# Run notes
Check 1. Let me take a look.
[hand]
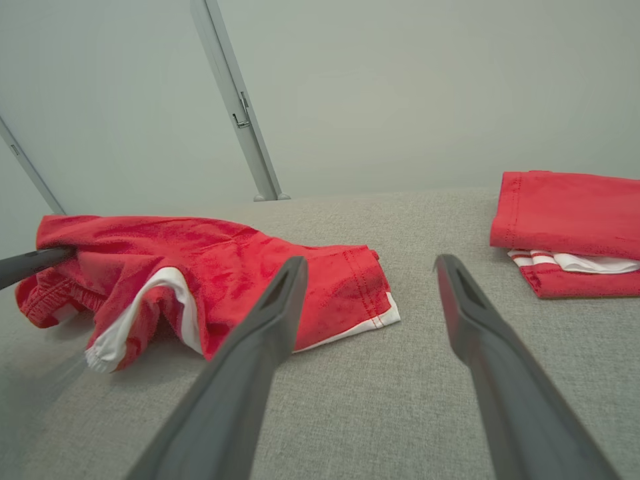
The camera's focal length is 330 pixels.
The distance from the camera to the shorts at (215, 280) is 24.5 centimetres.
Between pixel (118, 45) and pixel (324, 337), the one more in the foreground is pixel (324, 337).
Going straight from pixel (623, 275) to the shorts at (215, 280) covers 27.4 centimetres.
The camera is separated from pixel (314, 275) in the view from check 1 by 22.8 centimetres.
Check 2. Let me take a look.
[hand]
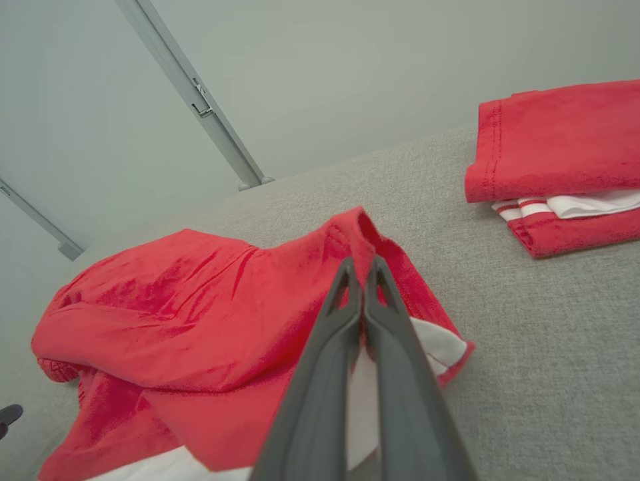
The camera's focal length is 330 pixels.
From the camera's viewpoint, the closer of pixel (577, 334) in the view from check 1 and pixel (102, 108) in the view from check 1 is pixel (577, 334) in the view from check 1.
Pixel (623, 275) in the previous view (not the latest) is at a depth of 18.5 centimetres.
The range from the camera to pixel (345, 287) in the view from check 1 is 21.4 centimetres.
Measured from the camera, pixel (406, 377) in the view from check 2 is 6.2 centimetres away.
